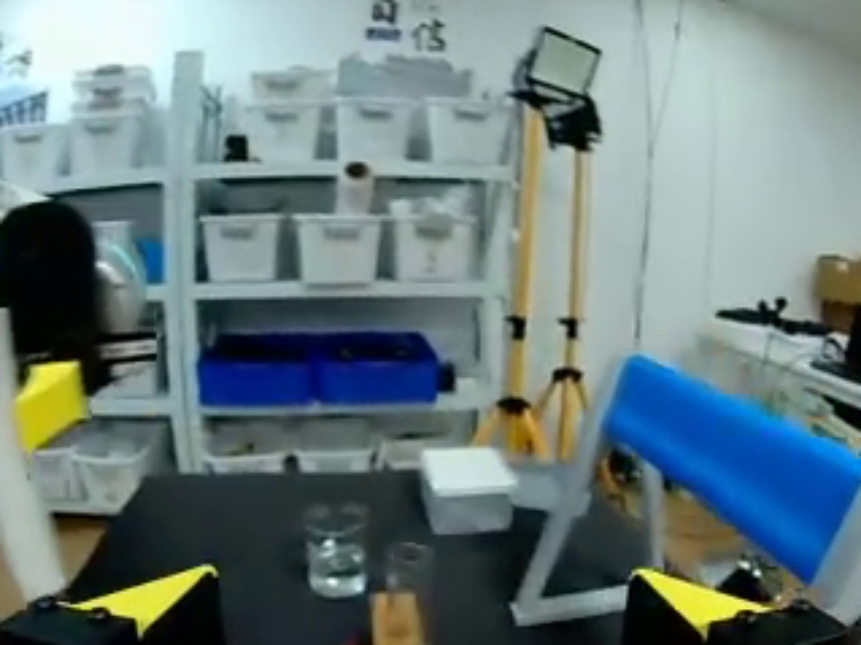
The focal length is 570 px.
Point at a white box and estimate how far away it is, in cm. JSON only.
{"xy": [341, 244], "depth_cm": 180.2}
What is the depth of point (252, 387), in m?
1.882
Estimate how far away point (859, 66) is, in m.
2.552
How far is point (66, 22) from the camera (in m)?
1.897
